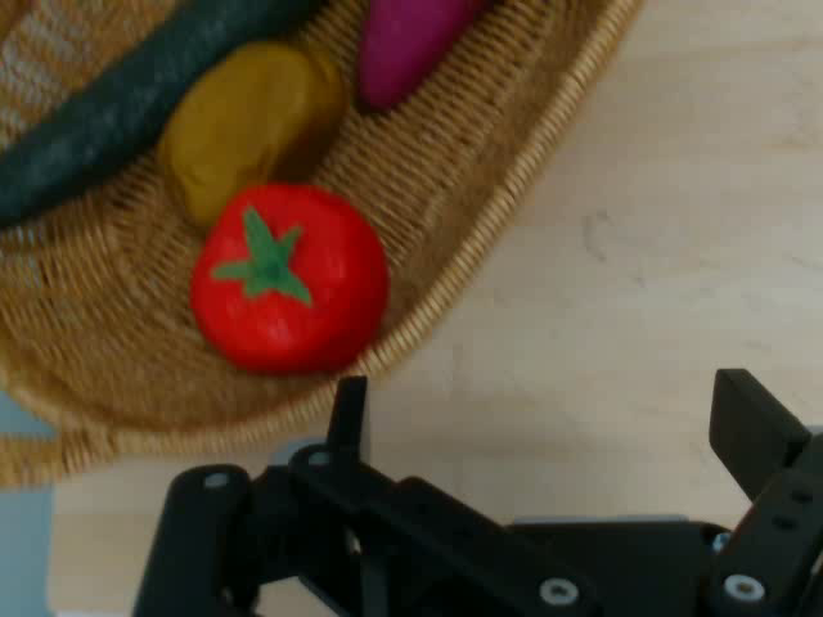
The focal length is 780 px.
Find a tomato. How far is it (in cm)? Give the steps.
Position in the image: (289, 277)
Opposite edges: (193, 278), (387, 278)
Size in the image = 387 - 193 = 194 px
Real size ~ 7.2 cm
Distance = focal length * real size / size in the image = 780 * 7.2 / 194 = 28.9 cm
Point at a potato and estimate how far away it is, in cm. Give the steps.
Position in the image: (251, 122)
Opposite edges: (168, 177), (332, 61)
Size in the image = sqrt((332 - 168)**2 + (177 - 61)**2) = 201 px
Real size ~ 8.0 cm
Distance = focal length * real size / size in the image = 780 * 8.0 / 201 = 31.0 cm
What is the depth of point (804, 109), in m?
0.30
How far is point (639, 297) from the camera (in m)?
0.30
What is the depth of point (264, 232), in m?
0.28
